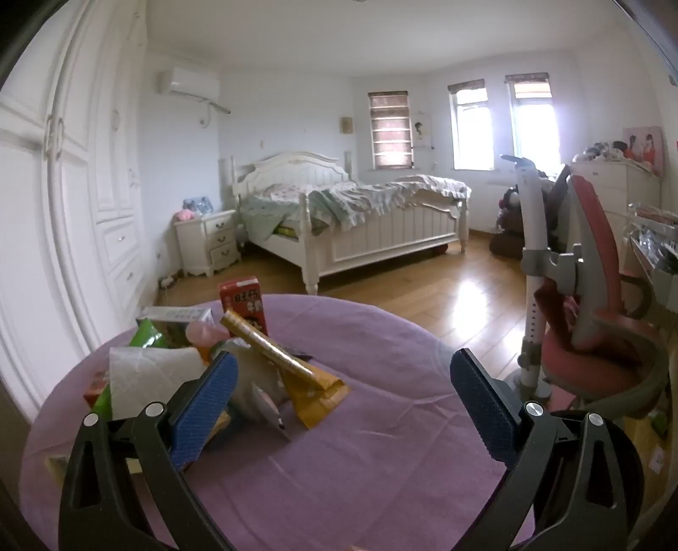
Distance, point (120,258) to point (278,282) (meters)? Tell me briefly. Best guess: 1.25 metres.
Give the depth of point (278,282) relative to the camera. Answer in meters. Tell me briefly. I'd estimate 2.07 metres.
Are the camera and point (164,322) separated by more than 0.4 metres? no
